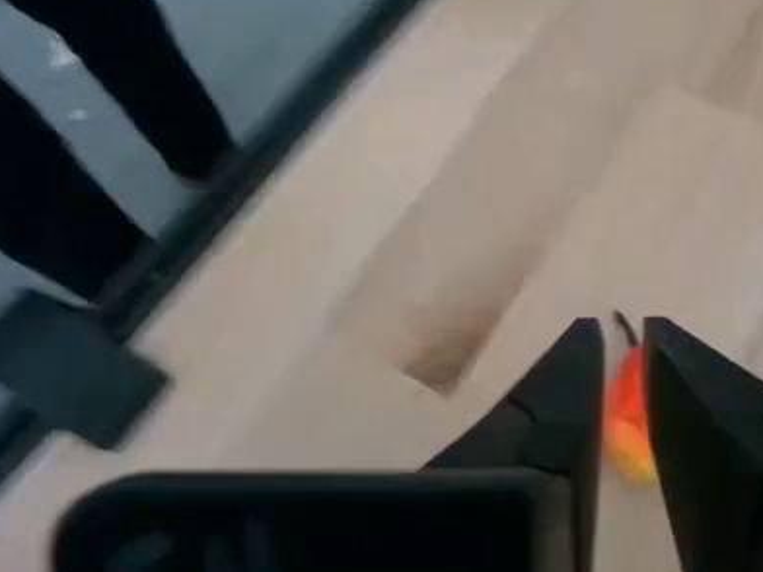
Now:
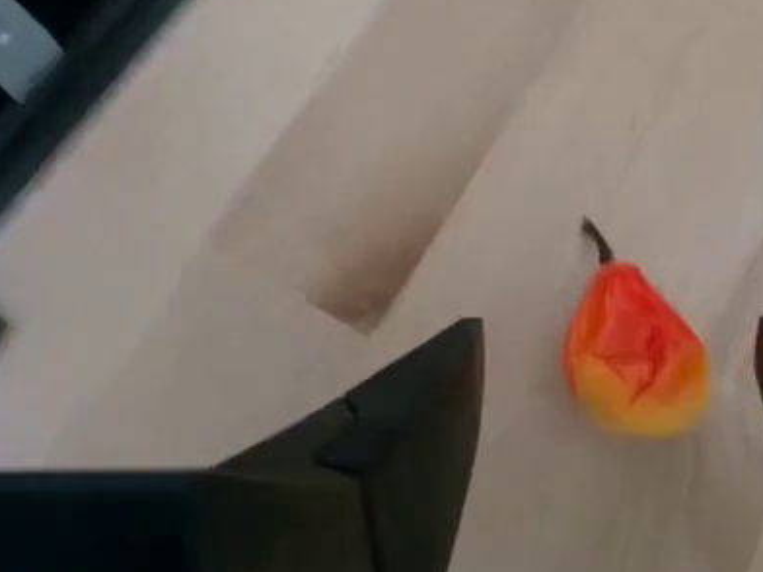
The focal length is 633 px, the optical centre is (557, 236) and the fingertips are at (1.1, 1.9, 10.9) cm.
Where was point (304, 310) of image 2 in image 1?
[399, 378]
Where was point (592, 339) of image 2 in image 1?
[624, 405]
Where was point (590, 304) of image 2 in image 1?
[622, 378]
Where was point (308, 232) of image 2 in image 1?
[402, 318]
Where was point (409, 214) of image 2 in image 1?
[477, 307]
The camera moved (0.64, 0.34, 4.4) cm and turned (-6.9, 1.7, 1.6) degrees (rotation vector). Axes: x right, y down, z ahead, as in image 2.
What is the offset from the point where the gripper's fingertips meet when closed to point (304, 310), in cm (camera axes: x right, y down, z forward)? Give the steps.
In image 1: (399, 378)
Lens distortion: small
Corrected for the turn = (399, 378) rotated by (6.9, -1.7, -1.6) degrees = (385, 305)
Parallax in x = 385 - 304 = 81 px
Pixels from centre = 385 - 557 = -172 px
Depth = (focal length * move right - pixels from centre * move ahead) / parallax = (633 * 0.64 - (-172) * 4.4) / 81 = (405.12 - (-756.8)) / 81 = 1161.92 / 81 = 14.3 cm
Right of the camera = (x - centre x) * depth / focal length = (304 - 557) * 14.3 / 633 = -5.7 cm
Down from the camera = (y - centre y) * depth / focal length = (310 - 236) * 14.3 / 633 = 1.7 cm
Offset = (right, down, depth) - fingertips = (-5.7, 1.7, 14.3) - (1.1, 1.9, 10.9) = (-6.8, -0.2, 3.4) cm
Between the fingers? no
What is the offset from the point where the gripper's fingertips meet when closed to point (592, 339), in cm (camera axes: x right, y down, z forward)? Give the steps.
In image 1: (624, 405)
Lens distortion: small
Corrected for the turn = (624, 405) rotated by (6.9, -1.7, -1.6) degrees = (607, 324)
Parallax in x = 607 - 592 = 15 px
Pixels from centre = 607 - 557 = 50 px
Depth = (focal length * move right - pixels from centre * move ahead) / parallax = (633 * 0.64 - 50 * 4.4) / 15 = (405.12 - 220) / 15 = 185.12 / 15 = 12.3 cm
Right of the camera = (x - centre x) * depth / focal length = (592 - 557) * 12.3 / 633 = 0.7 cm
Down from the camera = (y - centre y) * depth / focal length = (339 - 236) * 12.3 / 633 = 2.0 cm
Offset = (right, down, depth) - fingertips = (0.7, 2.0, 12.3) - (1.1, 1.9, 10.9) = (-0.4, 0.1, 1.4) cm
Between the fingers? maybe
